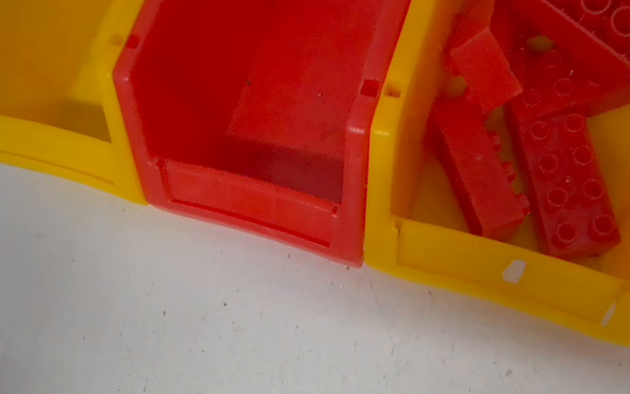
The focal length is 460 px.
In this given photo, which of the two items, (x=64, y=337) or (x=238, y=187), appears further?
(x=64, y=337)

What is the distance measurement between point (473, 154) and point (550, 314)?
75 millimetres

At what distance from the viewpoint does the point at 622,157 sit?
0.705ft

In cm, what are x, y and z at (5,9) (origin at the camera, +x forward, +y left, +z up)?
(29.9, 17.0, 9.6)

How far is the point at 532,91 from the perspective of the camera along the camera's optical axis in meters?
0.22

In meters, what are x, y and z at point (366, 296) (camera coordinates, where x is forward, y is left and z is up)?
(0.235, -0.028, -0.049)

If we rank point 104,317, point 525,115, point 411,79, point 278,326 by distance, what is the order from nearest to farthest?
1. point 411,79
2. point 525,115
3. point 278,326
4. point 104,317

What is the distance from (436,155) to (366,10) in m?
0.10

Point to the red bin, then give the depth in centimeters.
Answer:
(289,47), 29.5 centimeters

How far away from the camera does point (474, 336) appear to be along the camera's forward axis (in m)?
0.21

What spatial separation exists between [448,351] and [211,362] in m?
0.12

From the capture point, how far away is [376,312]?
23.1 cm

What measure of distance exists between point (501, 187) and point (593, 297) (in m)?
0.06

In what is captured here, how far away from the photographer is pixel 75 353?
10.86 inches

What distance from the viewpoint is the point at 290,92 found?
0.28 metres

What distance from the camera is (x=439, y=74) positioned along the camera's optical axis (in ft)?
0.71

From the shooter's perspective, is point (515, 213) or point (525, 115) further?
point (525, 115)

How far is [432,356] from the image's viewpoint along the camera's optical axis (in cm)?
21.6
